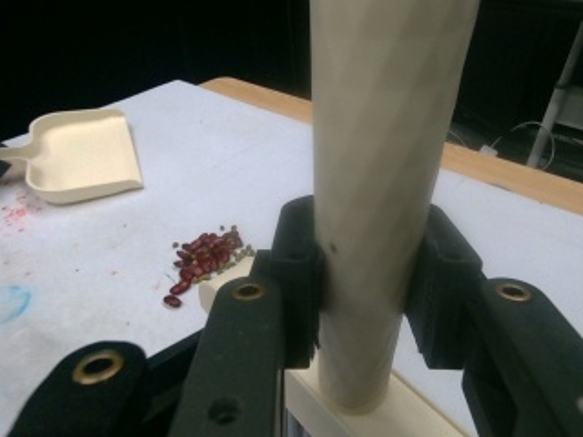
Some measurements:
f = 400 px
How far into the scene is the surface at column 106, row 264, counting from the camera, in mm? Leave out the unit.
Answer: 350
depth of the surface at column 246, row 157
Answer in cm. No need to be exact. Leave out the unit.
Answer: 48
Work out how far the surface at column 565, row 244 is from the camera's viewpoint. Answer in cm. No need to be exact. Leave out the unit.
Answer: 33
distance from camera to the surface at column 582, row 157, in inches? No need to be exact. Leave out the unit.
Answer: 66
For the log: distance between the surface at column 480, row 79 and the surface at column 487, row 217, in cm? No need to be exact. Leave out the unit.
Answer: 157
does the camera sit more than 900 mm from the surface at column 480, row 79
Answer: Yes
